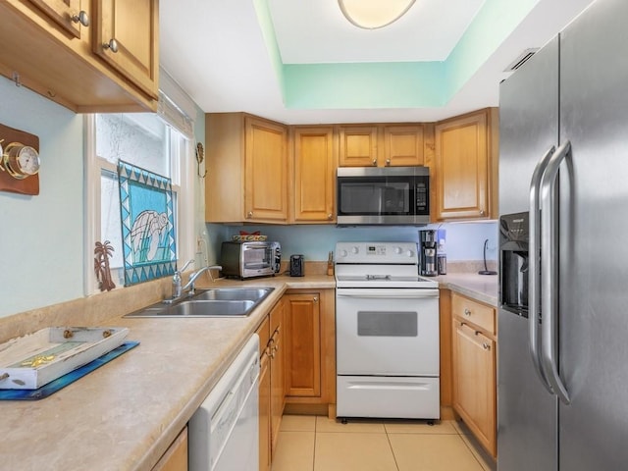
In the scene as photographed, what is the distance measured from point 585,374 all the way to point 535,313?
171mm

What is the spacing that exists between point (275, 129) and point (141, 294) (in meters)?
1.60

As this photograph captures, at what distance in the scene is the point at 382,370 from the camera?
7.16 ft

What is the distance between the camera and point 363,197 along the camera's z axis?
2.52 m

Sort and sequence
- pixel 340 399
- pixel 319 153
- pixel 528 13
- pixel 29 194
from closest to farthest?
pixel 29 194 → pixel 528 13 → pixel 340 399 → pixel 319 153

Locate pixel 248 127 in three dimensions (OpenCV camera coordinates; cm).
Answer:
(-49, -81, 243)

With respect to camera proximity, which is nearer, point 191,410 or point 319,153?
point 191,410

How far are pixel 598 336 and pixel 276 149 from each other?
224 centimetres

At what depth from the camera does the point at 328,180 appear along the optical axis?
2592mm

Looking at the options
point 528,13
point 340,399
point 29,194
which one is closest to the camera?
point 29,194

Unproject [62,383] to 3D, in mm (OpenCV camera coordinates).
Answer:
(-525, 308, 683)

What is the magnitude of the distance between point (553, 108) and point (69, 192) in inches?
60.2

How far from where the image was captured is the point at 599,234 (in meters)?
0.75

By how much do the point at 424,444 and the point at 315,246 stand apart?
63.6 inches

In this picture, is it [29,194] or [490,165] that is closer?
[29,194]

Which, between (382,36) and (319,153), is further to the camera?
(319,153)

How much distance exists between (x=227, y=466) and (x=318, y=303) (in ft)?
4.83

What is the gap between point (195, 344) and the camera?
3.11 feet

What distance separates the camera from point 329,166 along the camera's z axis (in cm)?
259

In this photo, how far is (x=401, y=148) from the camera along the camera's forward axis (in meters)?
2.58

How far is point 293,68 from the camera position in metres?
2.37

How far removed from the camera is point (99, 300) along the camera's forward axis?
1226 mm

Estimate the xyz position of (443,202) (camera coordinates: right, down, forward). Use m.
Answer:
(0.99, -0.25, 2.50)
